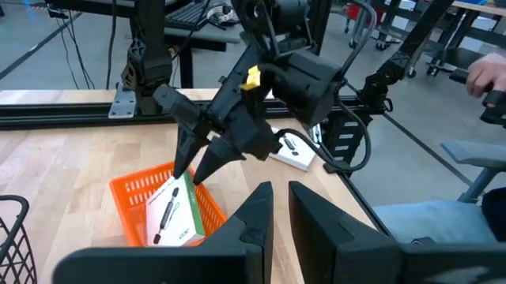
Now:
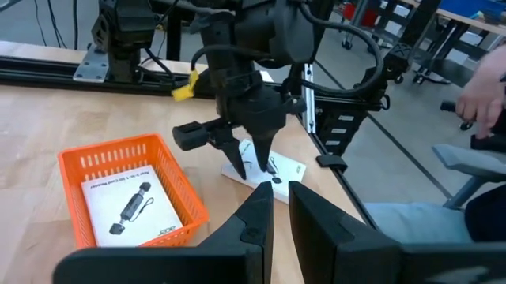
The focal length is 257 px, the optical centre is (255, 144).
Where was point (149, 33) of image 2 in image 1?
[168, 72]
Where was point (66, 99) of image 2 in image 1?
[105, 135]
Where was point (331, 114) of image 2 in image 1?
[337, 122]
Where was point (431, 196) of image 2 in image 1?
[455, 189]
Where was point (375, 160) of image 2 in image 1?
[393, 158]
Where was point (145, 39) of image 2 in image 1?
[164, 77]
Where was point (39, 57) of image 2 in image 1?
[79, 100]
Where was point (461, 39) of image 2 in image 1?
[473, 25]
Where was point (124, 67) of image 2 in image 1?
[149, 102]
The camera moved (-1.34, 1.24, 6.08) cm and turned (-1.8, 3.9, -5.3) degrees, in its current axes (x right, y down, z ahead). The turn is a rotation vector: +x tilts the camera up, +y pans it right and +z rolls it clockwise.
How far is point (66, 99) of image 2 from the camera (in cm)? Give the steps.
In image 1: (105, 135)
Lens distortion: small
With the camera's turn undone = (105, 135) rotated by (1.8, -3.9, 5.3) degrees = (82, 111)
Parallax in x = 82 - 66 = 16 px
Pixels from centre = 82 - 255 = -173 px
Depth = (focal length × move right - pixels from centre × move ahead) / parallax = (257 × (-1.34) - (-173) × 6.08) / 16 = (-344.38 - (-1051.84)) / 16 = 707.46 / 16 = 44.2 cm
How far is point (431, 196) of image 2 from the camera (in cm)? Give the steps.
In image 1: (455, 189)
Lens distortion: small
With the camera's turn undone = (455, 189) rotated by (1.8, -3.9, 5.3) degrees = (423, 195)
Parallax in x = 423 - 431 = -8 px, too small to triangulate
Depth ≈ 187.7 cm
